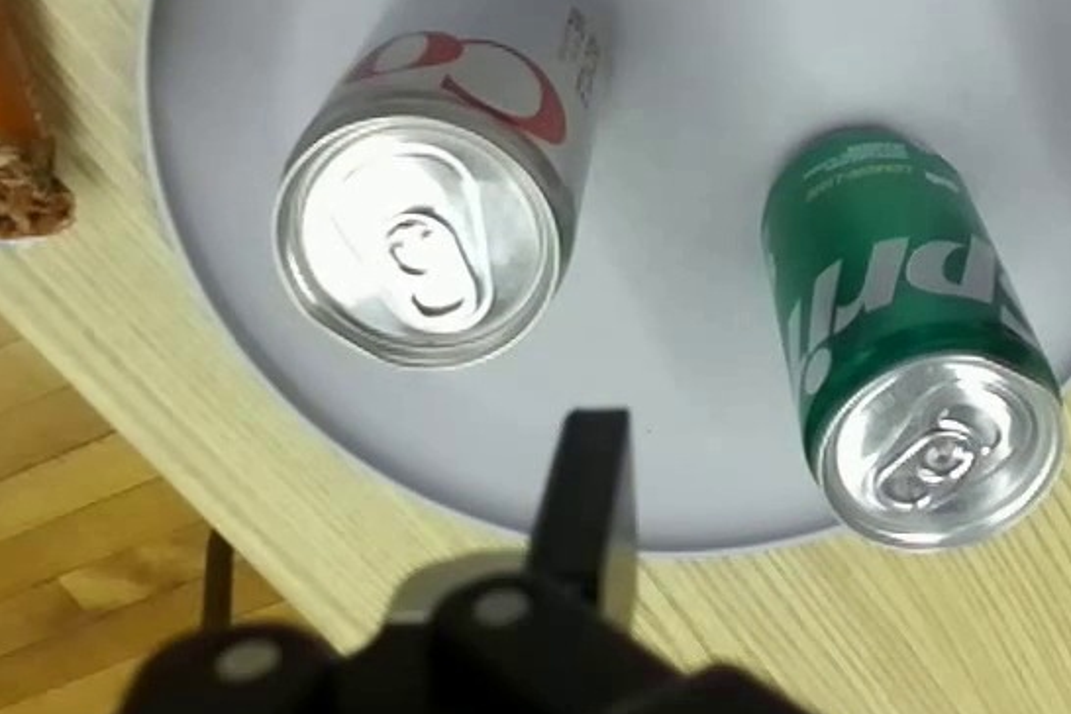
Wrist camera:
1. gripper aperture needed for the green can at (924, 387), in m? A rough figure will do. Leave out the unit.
0.05
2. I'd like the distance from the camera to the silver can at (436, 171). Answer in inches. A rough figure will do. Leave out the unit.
10
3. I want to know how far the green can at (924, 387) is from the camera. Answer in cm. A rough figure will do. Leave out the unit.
29
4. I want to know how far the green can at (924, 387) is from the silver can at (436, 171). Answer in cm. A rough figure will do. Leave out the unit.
10
